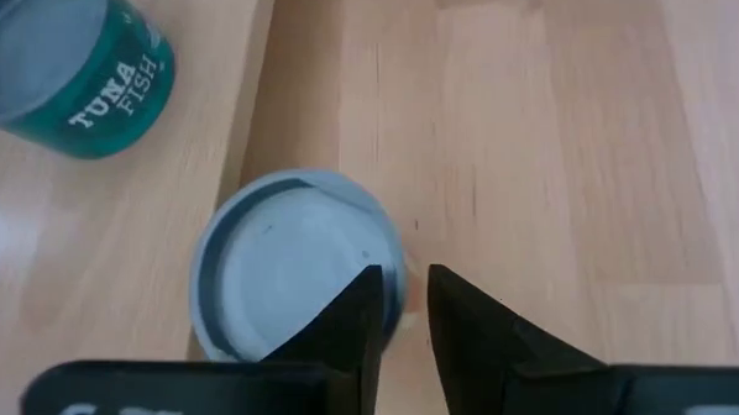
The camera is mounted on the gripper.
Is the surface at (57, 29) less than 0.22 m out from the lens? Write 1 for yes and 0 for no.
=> 1
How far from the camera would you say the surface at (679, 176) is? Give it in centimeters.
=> about 15.2 cm
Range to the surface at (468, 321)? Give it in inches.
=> about 2.9 in
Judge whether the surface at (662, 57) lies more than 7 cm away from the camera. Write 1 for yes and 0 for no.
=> 1
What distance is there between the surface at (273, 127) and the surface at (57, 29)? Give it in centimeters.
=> about 8.7 cm
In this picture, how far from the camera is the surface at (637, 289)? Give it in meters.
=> about 0.145 m
